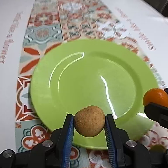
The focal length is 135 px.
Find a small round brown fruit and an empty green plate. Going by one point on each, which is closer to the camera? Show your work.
Small round brown fruit: at (89, 123), depth ≈ 10.5 cm
Empty green plate: at (91, 75), depth ≈ 24.0 cm
Comparison: 10.5 < 24.0
Closer: small round brown fruit
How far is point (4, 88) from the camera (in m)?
0.210
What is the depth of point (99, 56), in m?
0.267
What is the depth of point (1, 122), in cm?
17.3
